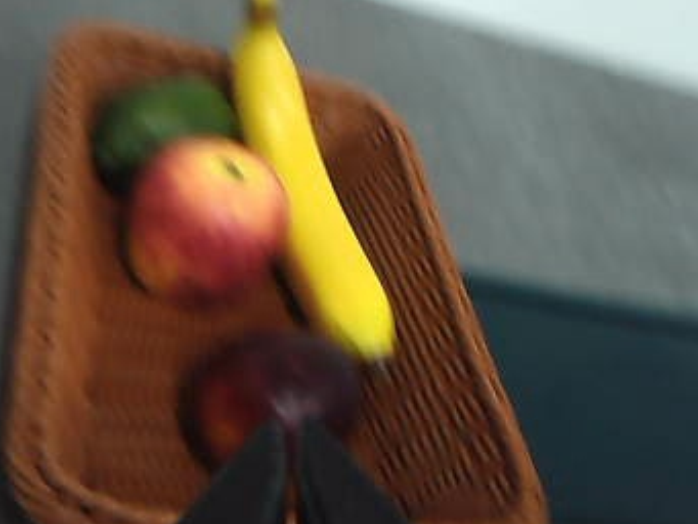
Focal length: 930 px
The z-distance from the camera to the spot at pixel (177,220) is 37.6 centimetres.
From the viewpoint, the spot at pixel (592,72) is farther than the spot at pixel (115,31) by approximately 40.1 centimetres.
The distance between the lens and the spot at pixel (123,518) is 27.6 centimetres.
